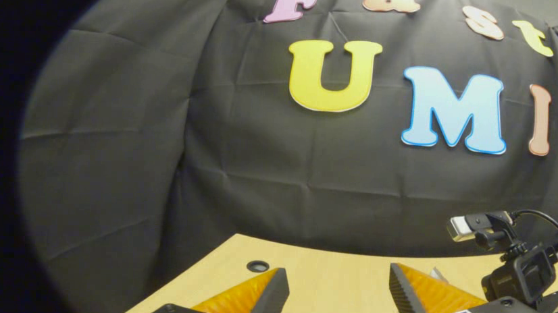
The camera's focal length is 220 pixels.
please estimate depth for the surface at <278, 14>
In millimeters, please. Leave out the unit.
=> 839
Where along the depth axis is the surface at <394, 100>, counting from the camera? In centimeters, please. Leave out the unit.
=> 65.4
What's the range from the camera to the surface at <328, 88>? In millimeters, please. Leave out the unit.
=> 748
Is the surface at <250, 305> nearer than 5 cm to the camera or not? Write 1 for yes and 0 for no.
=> 0
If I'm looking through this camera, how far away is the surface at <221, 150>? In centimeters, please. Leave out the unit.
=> 89.9
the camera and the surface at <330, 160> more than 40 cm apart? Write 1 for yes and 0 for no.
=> 1
